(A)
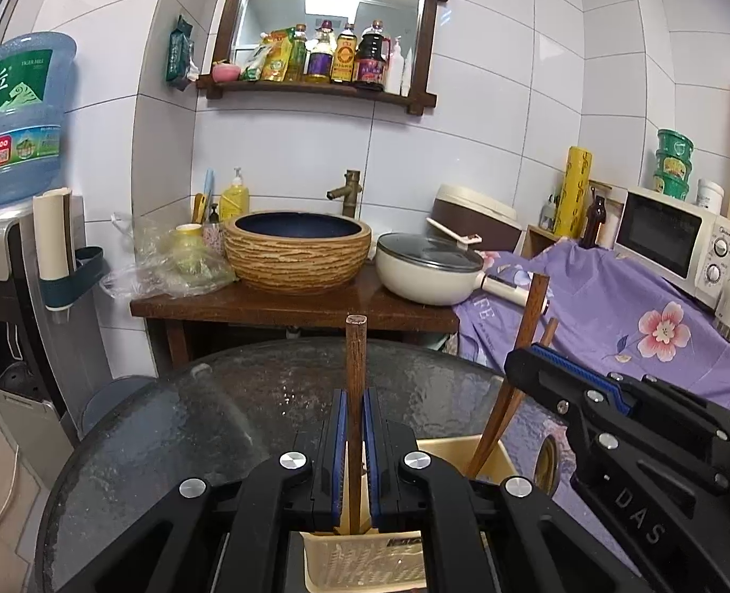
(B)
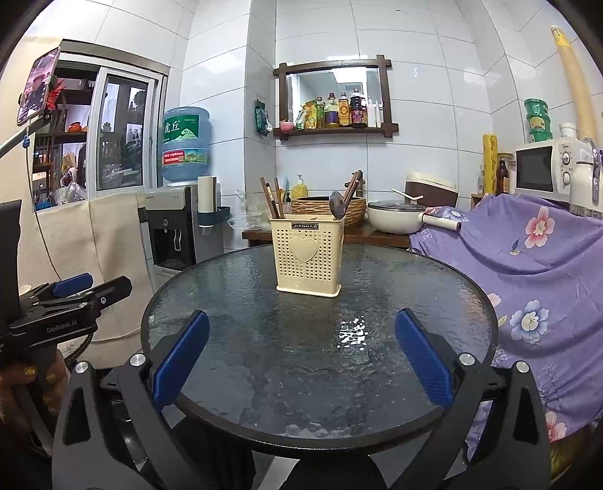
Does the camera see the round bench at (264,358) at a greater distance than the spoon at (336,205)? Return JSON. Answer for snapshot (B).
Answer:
{"estimate": false}
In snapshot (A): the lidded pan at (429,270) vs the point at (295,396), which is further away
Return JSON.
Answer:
{"estimate": "lidded pan at (429,270)"}
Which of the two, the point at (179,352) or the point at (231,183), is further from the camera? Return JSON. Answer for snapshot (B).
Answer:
{"estimate": "point at (231,183)"}
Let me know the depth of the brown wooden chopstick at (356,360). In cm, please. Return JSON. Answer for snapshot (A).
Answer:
{"estimate_cm": 10.8}
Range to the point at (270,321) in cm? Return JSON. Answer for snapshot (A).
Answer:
{"estimate_cm": 69.2}
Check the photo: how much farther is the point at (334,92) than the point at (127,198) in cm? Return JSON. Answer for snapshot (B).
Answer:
{"estimate_cm": 33.2}
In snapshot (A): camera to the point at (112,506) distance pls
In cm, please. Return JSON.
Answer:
{"estimate_cm": 21.4}
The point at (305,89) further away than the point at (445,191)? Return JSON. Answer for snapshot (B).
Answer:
{"estimate": true}
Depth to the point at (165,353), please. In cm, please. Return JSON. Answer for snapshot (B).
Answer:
{"estimate_cm": 7.6}
